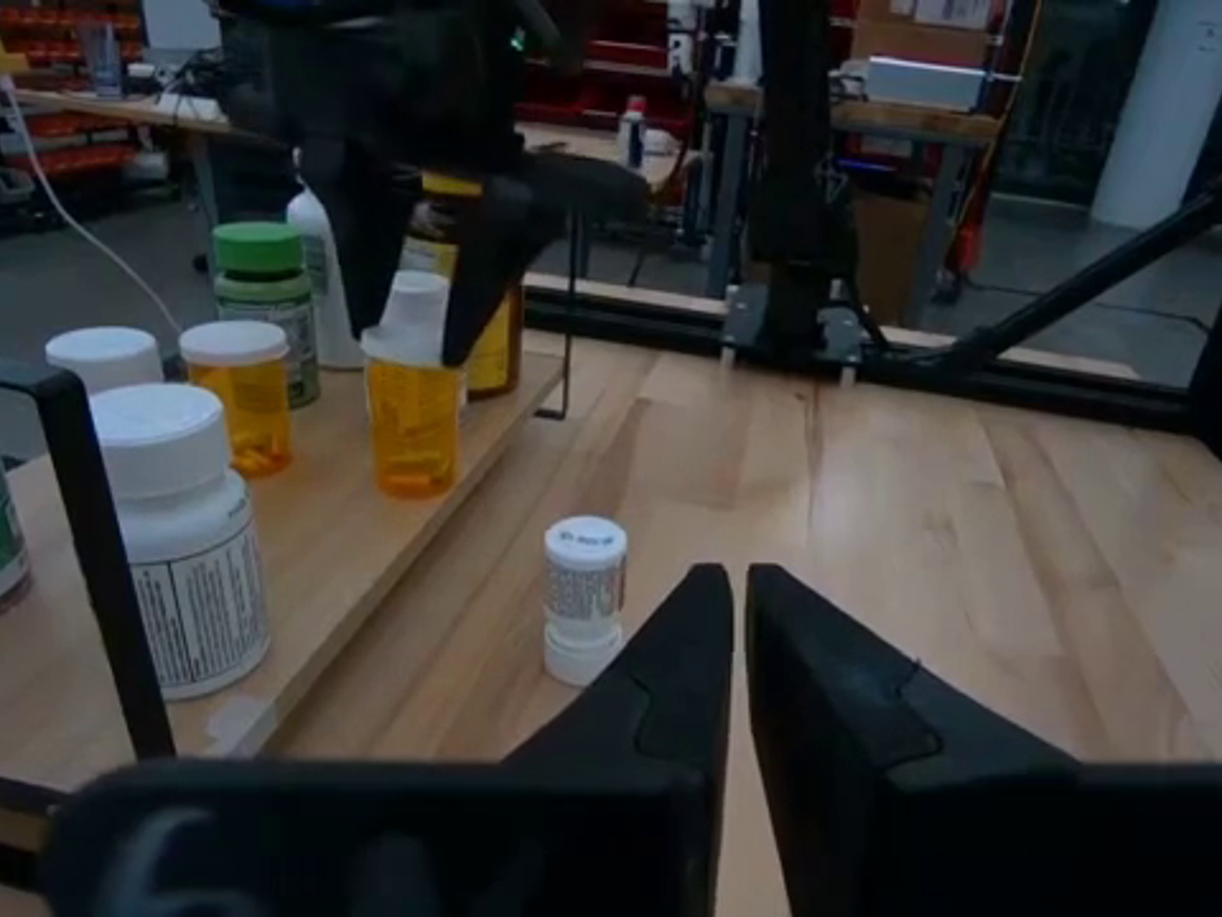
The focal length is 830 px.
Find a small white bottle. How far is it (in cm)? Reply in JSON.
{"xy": [176, 487], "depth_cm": 24.5}
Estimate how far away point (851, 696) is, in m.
0.07
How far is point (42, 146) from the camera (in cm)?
344.9
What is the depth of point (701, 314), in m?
0.81
